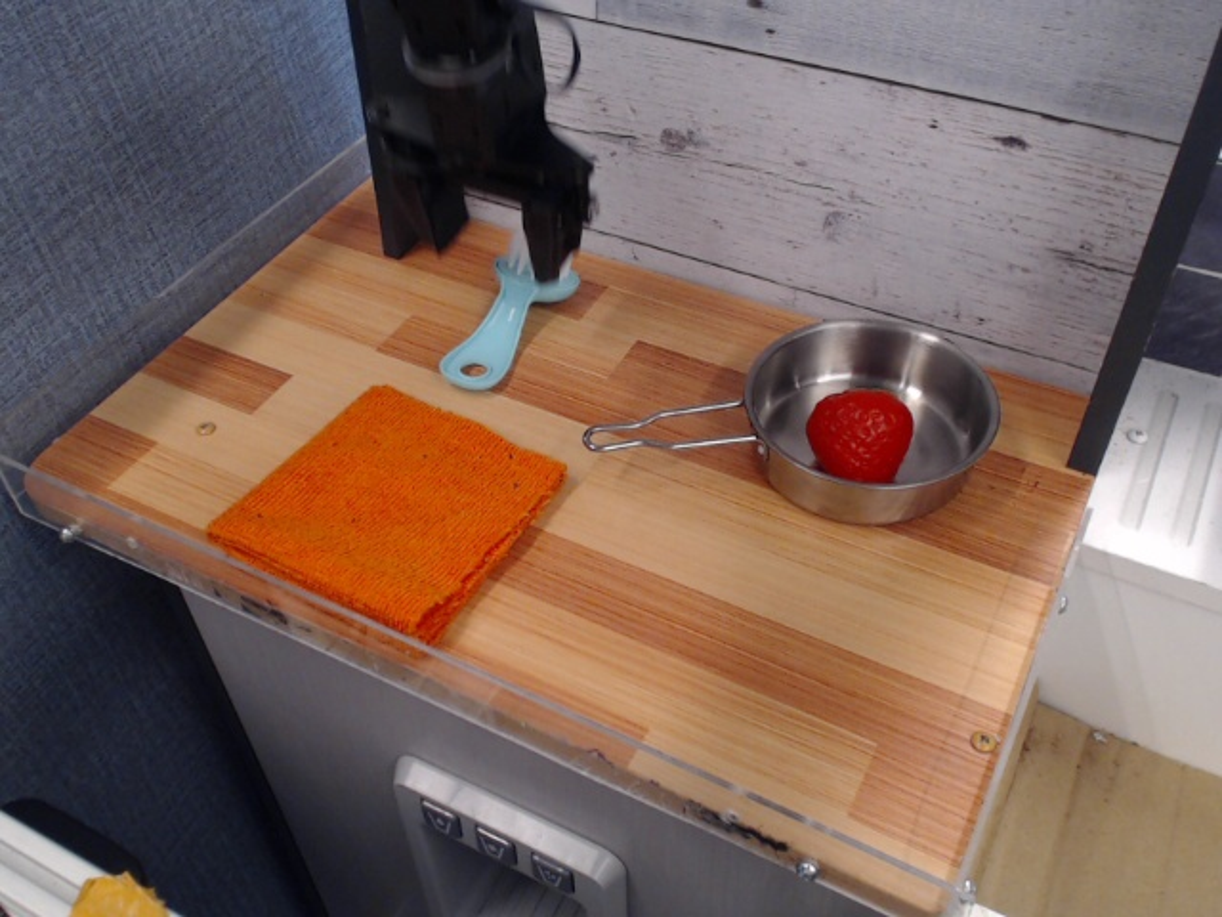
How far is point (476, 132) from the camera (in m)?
0.461
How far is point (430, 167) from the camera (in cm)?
50.2
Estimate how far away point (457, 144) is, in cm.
47.2
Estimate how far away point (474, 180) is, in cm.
49.6
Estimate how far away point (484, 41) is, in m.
0.426
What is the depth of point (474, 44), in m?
0.427
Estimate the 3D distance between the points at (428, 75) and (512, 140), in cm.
5.1
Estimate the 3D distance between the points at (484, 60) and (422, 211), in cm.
9.8
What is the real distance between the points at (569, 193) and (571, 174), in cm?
1.7
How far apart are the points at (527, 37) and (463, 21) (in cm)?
4.3
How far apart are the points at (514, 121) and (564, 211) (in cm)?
4.1
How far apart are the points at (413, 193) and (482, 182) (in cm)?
3.4
